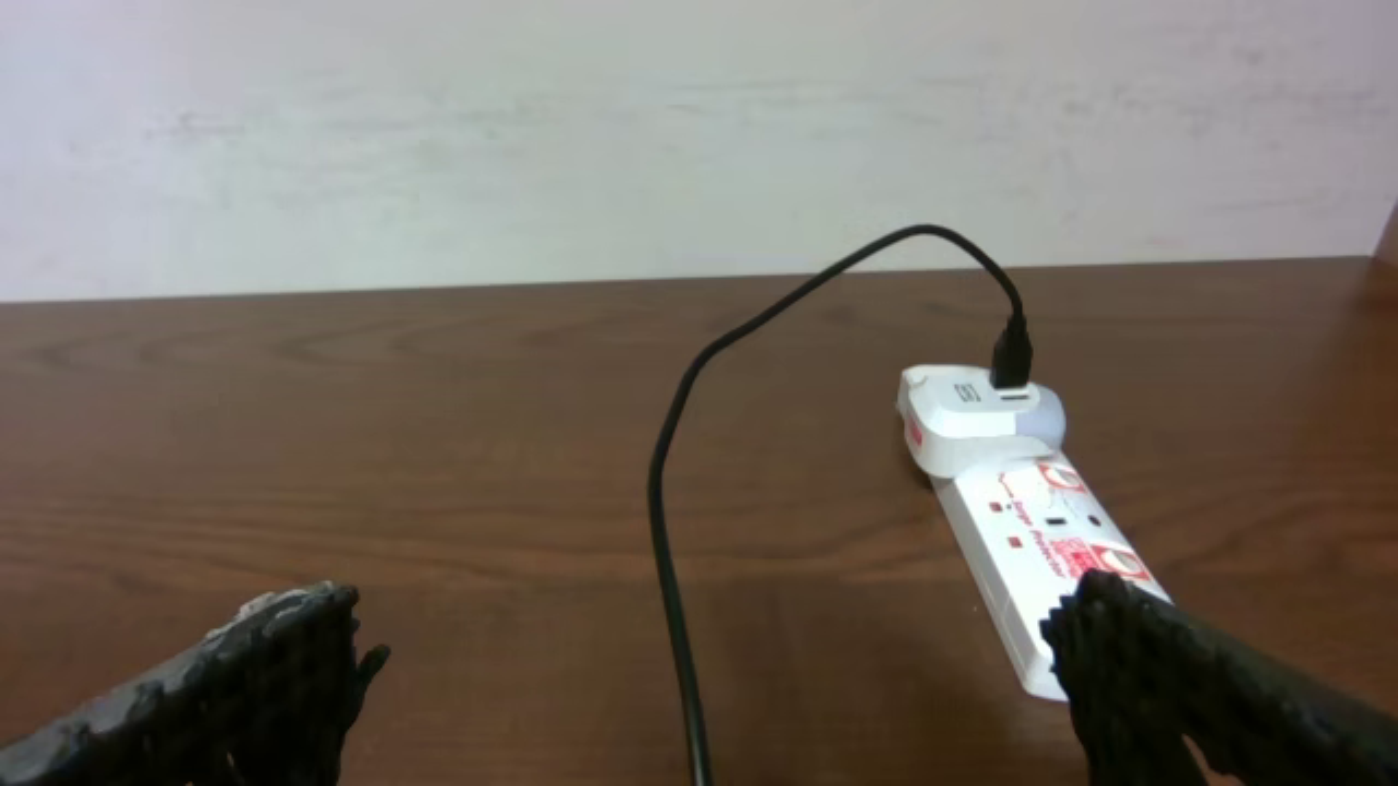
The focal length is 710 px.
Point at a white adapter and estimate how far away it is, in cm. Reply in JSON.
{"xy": [1036, 531], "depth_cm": 29.7}
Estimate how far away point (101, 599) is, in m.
0.333
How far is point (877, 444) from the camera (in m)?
0.396
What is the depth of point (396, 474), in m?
0.401
